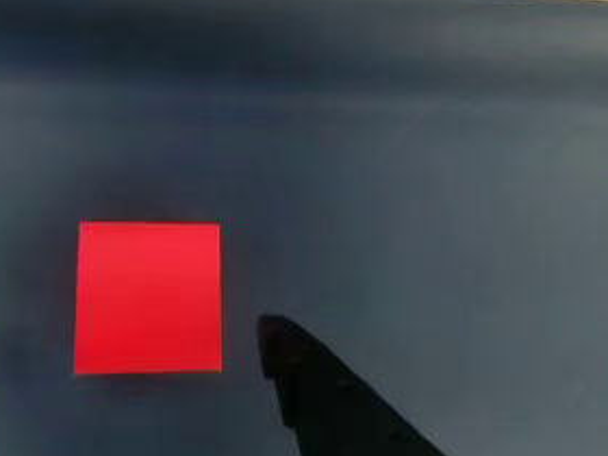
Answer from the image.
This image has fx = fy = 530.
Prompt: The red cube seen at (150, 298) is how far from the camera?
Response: That's 10.7 cm.

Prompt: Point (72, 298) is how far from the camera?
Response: That's 12.9 cm.

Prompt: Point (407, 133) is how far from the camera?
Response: That's 17.3 cm.

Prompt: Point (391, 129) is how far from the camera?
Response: That's 17.1 cm.

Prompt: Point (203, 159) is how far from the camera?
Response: That's 14.7 cm.

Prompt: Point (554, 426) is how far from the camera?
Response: That's 18.0 cm.

